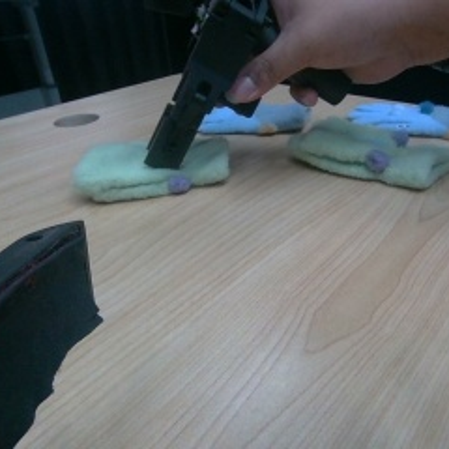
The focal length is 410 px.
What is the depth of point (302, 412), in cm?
14.4
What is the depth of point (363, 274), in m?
0.21
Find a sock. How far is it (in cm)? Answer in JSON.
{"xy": [113, 174], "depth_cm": 27.9}
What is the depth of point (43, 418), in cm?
14.6
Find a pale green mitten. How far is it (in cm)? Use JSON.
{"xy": [347, 148], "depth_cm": 29.8}
